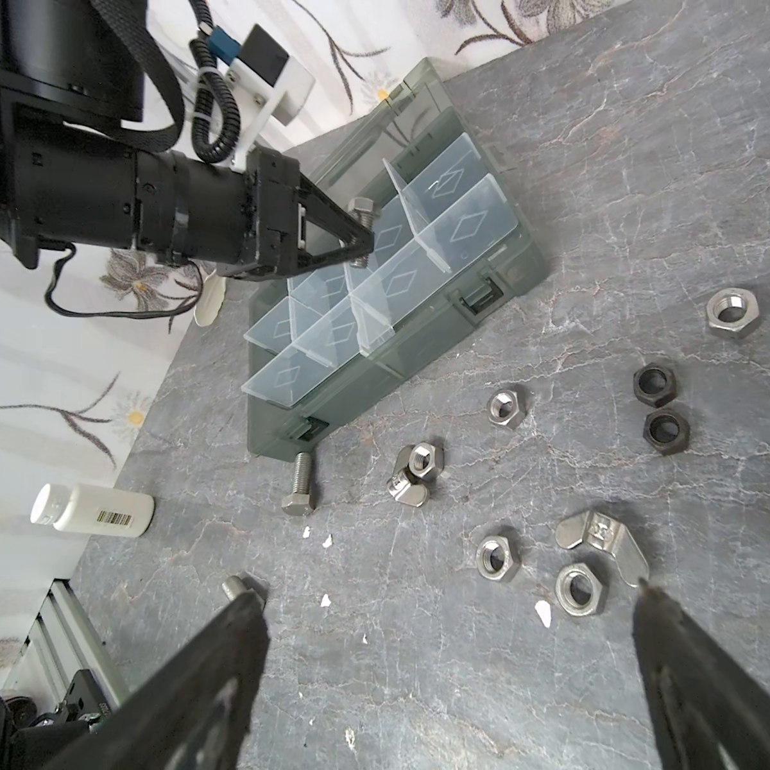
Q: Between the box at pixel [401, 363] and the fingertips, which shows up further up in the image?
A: The box at pixel [401, 363] is further up in the image.
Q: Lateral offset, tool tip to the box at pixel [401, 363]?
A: Probably 1.3 inches to the left.
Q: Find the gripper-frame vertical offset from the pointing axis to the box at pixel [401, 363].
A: Move 2.5 inches down.
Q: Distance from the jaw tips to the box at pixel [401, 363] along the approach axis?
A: 9.8 inches ahead.
